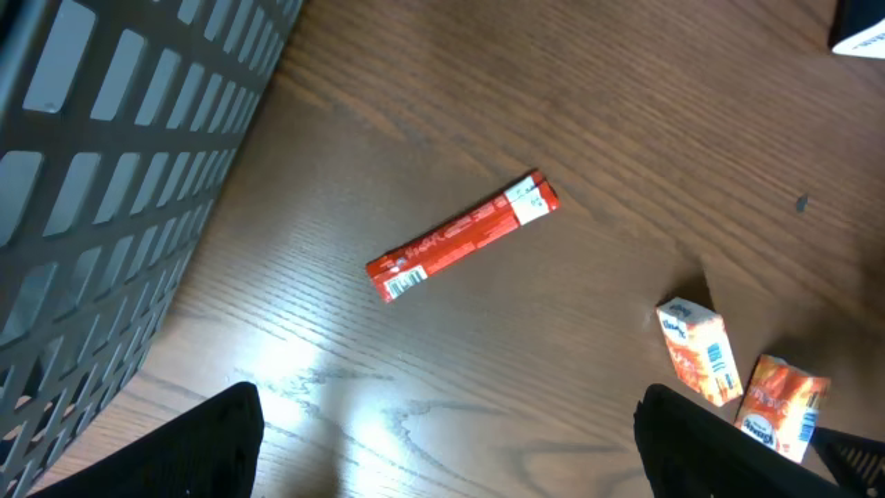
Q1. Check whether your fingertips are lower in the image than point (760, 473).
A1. nope

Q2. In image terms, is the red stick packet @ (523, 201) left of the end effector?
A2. nope

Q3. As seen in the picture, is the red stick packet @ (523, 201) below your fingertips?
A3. nope

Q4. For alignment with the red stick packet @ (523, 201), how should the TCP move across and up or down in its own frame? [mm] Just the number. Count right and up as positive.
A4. 61, -49

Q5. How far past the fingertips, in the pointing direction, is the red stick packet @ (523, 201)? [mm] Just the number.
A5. 263

